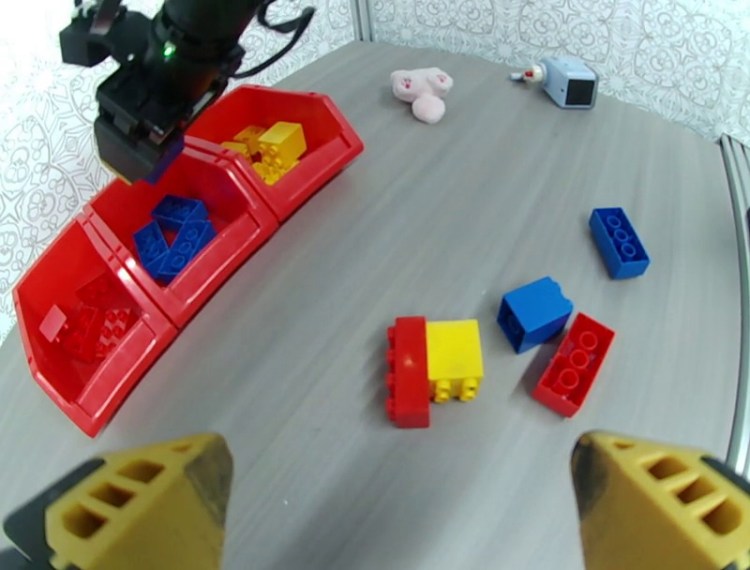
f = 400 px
How should the TCP move, along its own three axes, to reach the pink plush toy? 3.7 cm to the right, 8.2 cm up and 43.4 cm forward, gripper frame.
Would the gripper have to move left or right to meet the red studded plastic brick seen at (566, 382)? I'd say right.
Where's the yellow brick seen at (454, 345) relative to the claw, left or right? It's right for the yellow brick seen at (454, 345).
Could you estimate how far the blue block seen at (623, 254) is from the fingertips of the gripper? About 26.6 cm from the blue block seen at (623, 254).
